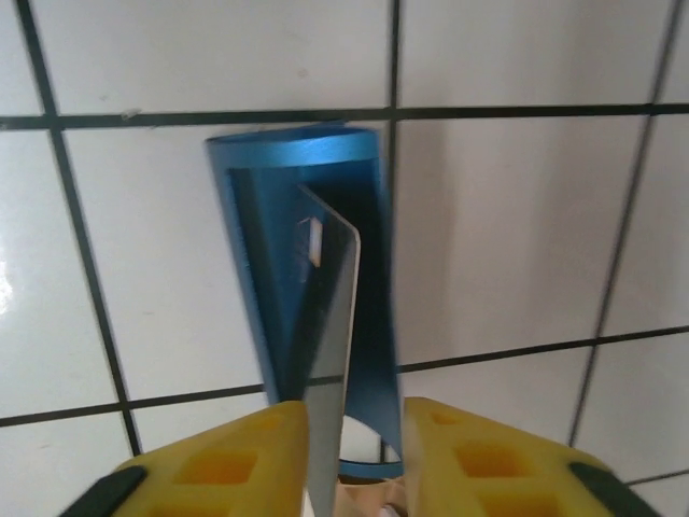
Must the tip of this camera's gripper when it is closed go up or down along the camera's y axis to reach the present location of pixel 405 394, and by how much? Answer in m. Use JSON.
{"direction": "down", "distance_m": 0.022}

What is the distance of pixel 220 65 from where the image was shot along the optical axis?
122 millimetres

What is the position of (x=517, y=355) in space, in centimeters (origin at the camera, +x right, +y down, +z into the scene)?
(7.6, 4.1, 18.7)

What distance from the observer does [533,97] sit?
14.5 cm

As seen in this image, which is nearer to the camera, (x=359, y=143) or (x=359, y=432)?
(x=359, y=143)

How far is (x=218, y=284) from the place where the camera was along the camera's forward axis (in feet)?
0.480

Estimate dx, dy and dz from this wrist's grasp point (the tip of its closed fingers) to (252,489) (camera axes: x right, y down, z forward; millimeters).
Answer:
(-15, -3, -35)

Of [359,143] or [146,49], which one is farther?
[146,49]

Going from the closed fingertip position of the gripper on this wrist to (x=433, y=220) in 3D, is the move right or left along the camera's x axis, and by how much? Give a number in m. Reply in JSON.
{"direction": "right", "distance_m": 0.030}

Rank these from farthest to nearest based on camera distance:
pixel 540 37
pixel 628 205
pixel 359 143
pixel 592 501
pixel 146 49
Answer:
pixel 628 205, pixel 540 37, pixel 146 49, pixel 359 143, pixel 592 501

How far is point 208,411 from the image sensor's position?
16.5cm

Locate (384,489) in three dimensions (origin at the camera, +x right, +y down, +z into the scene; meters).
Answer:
(0.017, 0.096, 0.179)

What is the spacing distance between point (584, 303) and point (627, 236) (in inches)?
1.28

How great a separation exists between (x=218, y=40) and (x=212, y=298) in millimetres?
81

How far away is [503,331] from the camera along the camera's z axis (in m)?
0.180

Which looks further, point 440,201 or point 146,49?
point 440,201

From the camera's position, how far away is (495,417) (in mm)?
198

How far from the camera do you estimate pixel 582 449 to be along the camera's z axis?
22.0 centimetres

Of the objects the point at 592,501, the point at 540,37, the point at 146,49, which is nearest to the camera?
the point at 592,501

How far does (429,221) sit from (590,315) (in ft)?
0.305

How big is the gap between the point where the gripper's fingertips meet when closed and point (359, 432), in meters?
0.099

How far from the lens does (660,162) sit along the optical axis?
0.165 m

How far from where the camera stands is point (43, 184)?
4.88 inches

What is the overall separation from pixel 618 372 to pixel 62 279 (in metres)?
0.238

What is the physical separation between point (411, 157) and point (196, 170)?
0.070 m

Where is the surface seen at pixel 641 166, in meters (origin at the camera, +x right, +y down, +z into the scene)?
(0.116, -0.038, 0.164)

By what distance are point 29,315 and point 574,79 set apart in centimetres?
19.9
